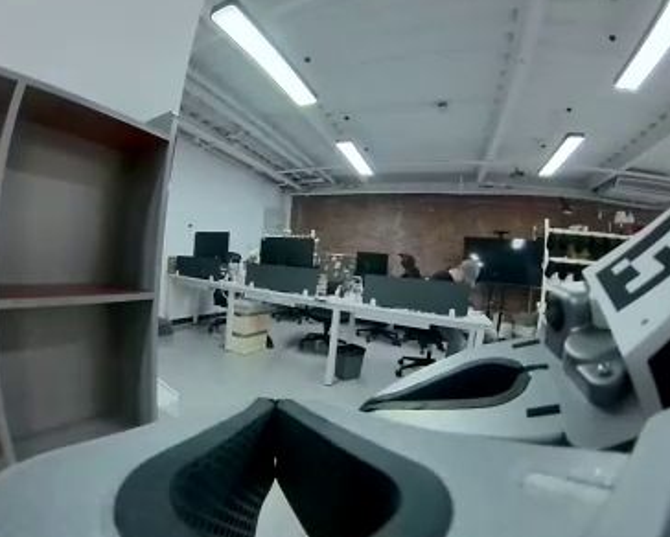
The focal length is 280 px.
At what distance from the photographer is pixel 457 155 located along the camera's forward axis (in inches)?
161.82

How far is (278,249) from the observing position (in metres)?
2.729

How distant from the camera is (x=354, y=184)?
16.830 feet

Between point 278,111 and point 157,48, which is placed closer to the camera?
point 157,48

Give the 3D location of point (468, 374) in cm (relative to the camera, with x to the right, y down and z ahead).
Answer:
(8.3, 6.4, 16.3)

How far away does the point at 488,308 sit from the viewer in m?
4.403

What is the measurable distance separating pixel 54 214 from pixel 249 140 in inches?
156.24

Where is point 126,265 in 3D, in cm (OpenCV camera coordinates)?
(-38.7, -0.4, 42.5)

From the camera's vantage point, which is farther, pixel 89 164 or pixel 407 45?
pixel 407 45

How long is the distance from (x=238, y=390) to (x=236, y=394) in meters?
0.070

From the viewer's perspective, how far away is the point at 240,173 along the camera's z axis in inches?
171.92

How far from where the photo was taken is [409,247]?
16.341 feet

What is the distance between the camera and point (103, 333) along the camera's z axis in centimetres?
41.5

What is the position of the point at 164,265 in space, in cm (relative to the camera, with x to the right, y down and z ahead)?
(-225.4, -3.2, 324.8)

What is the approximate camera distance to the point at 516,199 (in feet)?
14.648

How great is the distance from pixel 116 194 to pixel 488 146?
4.225 metres

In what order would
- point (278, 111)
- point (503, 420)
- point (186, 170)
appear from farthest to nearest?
point (186, 170), point (278, 111), point (503, 420)

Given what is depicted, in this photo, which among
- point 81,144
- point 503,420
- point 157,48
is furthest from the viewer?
point 157,48

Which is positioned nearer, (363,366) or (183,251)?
(363,366)

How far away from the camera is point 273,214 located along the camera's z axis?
5.027 meters

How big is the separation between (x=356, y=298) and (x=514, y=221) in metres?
3.624

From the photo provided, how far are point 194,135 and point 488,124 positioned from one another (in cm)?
385.7

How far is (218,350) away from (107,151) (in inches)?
115.43
